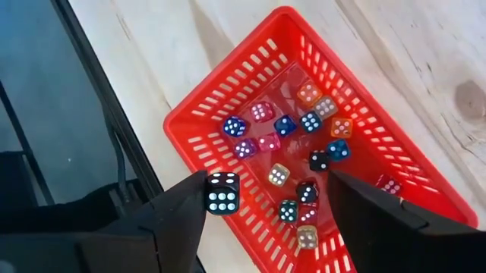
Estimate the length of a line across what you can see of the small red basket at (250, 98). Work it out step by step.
True span ≈ 11.3 cm
Edges: (238, 238), (384, 110)
Span in pixels = √((384 − 238)² + (238 − 110)²) = 194 px
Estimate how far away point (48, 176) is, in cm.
149.6
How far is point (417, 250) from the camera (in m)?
0.057
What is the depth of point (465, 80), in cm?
16.1
